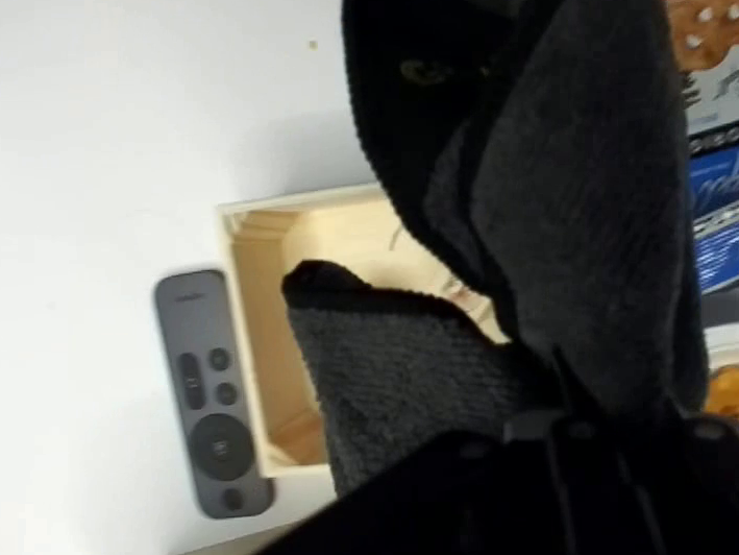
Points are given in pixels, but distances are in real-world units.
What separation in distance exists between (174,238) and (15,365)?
0.132 meters

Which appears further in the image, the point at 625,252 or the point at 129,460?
the point at 129,460

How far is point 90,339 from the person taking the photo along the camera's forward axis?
46.8 centimetres

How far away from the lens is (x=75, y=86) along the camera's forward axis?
45.6 centimetres

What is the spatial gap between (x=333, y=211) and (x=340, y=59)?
0.258 feet

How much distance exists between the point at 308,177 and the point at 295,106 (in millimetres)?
38

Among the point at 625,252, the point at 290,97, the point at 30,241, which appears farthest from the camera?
the point at 30,241

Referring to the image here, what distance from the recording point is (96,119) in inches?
17.88

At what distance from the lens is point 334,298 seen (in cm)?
16.5

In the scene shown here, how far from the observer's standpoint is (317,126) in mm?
418

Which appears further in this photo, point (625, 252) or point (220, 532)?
point (220, 532)

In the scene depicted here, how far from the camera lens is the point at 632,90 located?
5.12 inches

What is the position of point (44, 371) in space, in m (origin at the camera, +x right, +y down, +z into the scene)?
(-0.192, 0.057, 0.479)

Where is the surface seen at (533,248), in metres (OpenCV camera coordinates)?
(0.030, -0.005, 0.137)

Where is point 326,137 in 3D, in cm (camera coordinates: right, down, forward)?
(-2.2, -7.5, 41.7)

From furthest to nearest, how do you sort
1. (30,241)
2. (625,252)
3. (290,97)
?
(30,241), (290,97), (625,252)

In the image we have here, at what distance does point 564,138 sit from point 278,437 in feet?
0.915

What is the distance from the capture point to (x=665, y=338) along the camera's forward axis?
0.129 m

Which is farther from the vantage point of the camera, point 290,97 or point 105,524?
point 105,524

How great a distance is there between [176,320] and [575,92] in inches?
13.72

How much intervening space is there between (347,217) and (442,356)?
27.0 centimetres

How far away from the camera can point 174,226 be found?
1.466ft

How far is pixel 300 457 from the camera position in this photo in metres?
0.375
